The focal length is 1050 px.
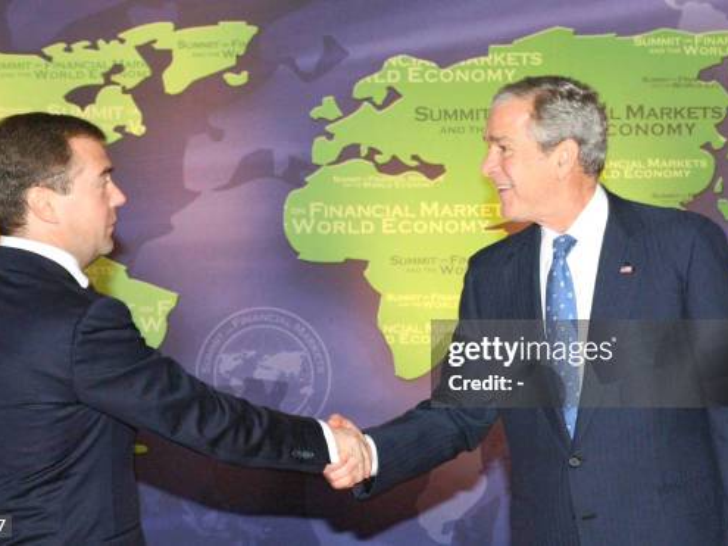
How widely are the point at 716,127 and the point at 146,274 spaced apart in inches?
110

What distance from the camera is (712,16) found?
16.3 feet

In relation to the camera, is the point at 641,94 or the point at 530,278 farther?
the point at 641,94

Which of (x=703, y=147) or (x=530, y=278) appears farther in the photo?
(x=703, y=147)

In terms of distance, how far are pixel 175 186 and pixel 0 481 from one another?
8.81 ft

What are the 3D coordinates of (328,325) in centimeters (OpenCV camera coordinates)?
(-17, 25, 502)

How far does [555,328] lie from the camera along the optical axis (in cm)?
298

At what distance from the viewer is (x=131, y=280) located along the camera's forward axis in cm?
502

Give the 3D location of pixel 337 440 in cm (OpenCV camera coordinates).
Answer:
(-8, 51, 321)

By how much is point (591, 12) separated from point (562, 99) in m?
2.01

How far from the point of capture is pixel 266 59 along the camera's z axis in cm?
501

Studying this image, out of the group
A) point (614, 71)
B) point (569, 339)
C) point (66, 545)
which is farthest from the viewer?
point (614, 71)

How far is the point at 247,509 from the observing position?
197 inches

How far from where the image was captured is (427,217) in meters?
5.00

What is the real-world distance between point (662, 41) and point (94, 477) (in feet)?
11.7

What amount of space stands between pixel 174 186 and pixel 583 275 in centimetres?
256

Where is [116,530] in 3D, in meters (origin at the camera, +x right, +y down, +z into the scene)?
(-0.60, 0.63, 2.57)

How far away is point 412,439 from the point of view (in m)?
3.45

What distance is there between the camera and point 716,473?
9.37ft

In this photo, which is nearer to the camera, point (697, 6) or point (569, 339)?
point (569, 339)

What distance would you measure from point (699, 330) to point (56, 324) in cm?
167

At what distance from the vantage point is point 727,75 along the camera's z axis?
498 centimetres

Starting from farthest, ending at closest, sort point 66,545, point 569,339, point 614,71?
point 614,71 → point 569,339 → point 66,545
